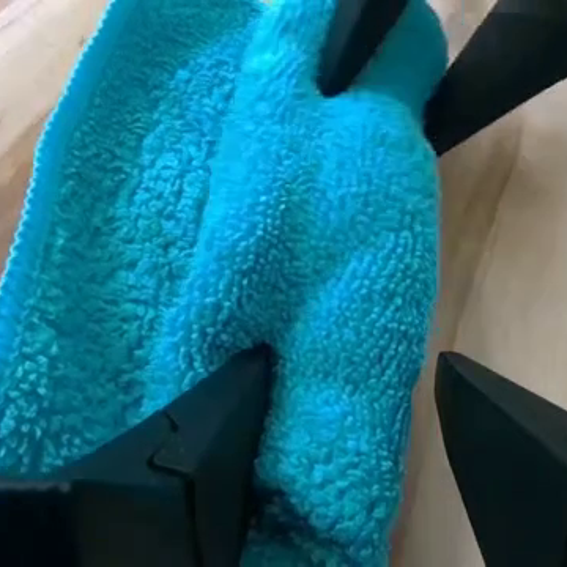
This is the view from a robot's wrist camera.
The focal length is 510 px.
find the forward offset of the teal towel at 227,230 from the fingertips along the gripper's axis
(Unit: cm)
0.6 cm.
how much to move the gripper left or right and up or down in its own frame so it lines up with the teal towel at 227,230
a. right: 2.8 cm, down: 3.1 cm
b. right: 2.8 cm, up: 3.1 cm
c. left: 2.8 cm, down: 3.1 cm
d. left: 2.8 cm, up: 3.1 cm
d
